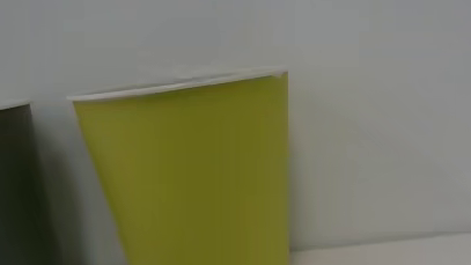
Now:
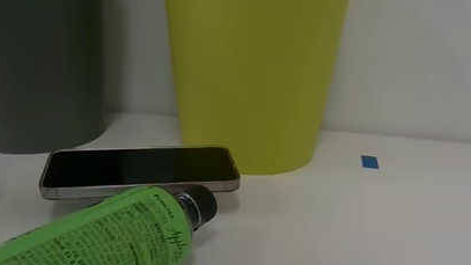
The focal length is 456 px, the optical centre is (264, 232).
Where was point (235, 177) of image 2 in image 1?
out of view
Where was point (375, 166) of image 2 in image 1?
out of view
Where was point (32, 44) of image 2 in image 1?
out of view
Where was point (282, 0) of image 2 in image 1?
[211, 156]
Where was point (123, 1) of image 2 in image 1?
[68, 167]
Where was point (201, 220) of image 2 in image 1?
out of view
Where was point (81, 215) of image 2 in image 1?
out of view
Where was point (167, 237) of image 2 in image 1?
out of view
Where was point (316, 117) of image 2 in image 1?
[281, 254]
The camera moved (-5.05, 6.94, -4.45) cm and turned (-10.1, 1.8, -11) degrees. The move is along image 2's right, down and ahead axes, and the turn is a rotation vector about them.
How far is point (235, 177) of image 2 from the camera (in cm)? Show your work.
Match in image 1: out of view, so can't triangulate
Estimated depth ≈ 39.0 cm
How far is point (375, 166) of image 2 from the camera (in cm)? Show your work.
Match in image 1: out of view, so can't triangulate
Estimated depth ≈ 53.3 cm
